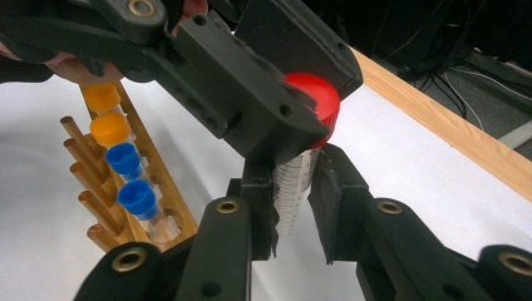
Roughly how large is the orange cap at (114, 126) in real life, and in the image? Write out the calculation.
True size ≈ 2.0 cm
Opposite edges: (94, 137), (126, 121)
Size in pixels = √((126 − 94)² + (137 − 121)²) = 36 px
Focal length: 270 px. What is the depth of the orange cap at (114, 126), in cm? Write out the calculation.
Distance = focal length × true size ÷ size in pixels = 270 × 2.0 ÷ 36 = 15.0 cm
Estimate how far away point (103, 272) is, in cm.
5.4
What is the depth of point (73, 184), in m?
0.281
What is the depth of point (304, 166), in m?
0.088
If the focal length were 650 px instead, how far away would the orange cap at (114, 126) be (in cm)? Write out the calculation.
Distance = focal length × true size ÷ size in pixels = 650 × 2.0 ÷ 36 = 36.1 cm
